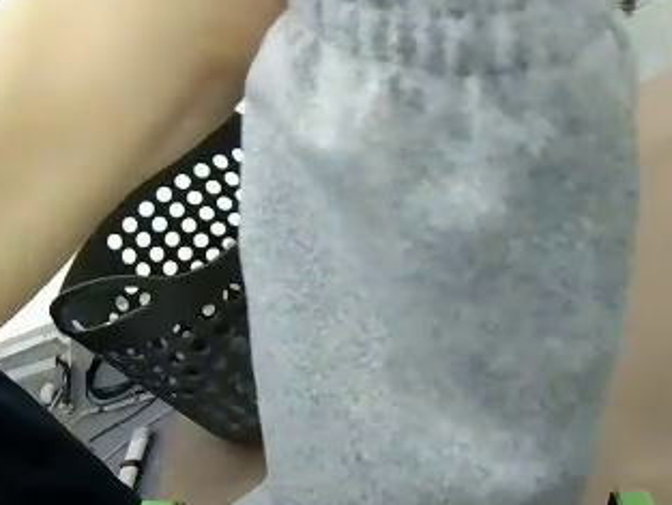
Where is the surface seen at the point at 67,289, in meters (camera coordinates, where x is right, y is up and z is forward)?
(-0.235, -0.033, 0.654)

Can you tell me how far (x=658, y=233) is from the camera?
621 mm

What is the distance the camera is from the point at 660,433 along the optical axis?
1.624 feet

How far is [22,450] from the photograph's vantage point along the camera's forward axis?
634 mm

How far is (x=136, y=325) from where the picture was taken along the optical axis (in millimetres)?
532

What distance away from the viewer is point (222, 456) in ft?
2.275

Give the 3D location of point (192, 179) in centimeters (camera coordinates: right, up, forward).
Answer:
(-13.7, 7.0, 73.0)

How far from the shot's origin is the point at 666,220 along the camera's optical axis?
62.6cm

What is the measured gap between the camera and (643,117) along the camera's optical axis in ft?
2.422

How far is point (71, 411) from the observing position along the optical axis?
2471 mm

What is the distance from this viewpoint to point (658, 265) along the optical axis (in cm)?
59.7
